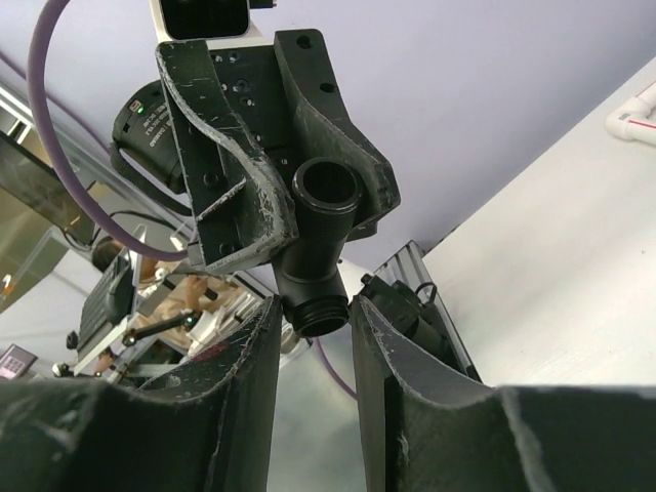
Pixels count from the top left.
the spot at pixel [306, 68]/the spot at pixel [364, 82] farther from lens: The spot at pixel [364, 82]
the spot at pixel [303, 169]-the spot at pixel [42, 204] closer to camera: The spot at pixel [303, 169]
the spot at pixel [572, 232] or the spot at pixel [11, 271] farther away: The spot at pixel [11, 271]
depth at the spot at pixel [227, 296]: 150.7 centimetres
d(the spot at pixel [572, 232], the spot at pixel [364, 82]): 40.4 centimetres
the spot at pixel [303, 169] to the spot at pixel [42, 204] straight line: 82.3 centimetres
